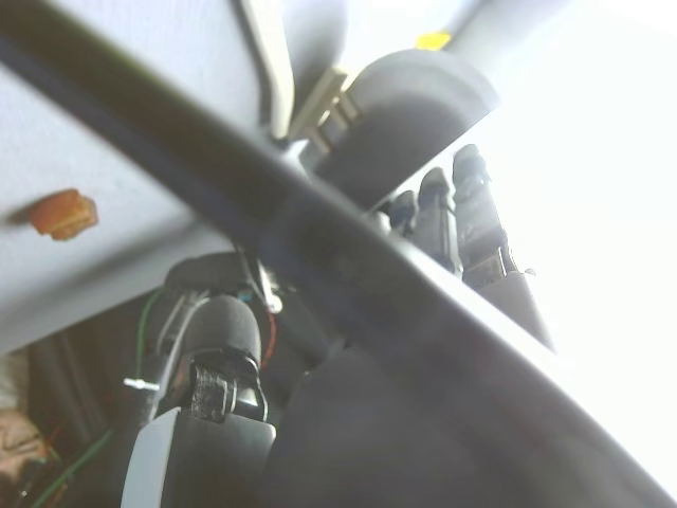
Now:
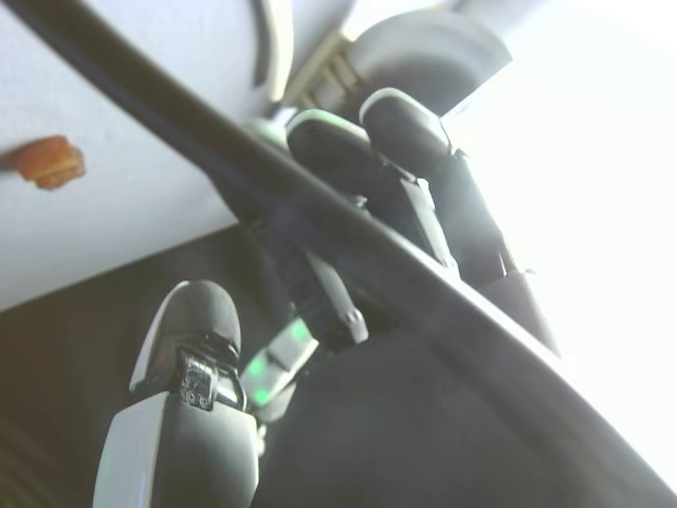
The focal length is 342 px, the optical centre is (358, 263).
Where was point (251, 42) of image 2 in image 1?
[252, 86]
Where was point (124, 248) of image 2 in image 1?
[144, 277]
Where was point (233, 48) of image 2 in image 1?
[235, 93]
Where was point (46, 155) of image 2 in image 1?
[59, 208]
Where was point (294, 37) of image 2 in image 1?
[294, 79]
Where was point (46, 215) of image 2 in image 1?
[65, 257]
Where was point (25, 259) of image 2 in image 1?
[49, 297]
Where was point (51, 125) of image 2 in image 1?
[63, 180]
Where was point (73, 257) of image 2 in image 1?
[95, 290]
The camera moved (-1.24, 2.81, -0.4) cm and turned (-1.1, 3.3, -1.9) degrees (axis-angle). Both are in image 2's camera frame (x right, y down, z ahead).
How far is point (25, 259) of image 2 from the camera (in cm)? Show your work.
Match in image 1: (49, 297)
Lens distortion: small
Corrected for the turn = (49, 297) rotated by (1.1, -3.3, 1.9) degrees = (11, 281)
Disparity in y = 281 - 259 = 22 px
Pixels from centre = 281 - 263 = 18 px
Depth = (focal length * move down - pixels from centre * move ahead) / disparity = (342 * 2.81 - 18 * (-0.4)) / 22 = (961.02 - (-7.2)) / 22 = 968.22 / 22 = 44.0 cm
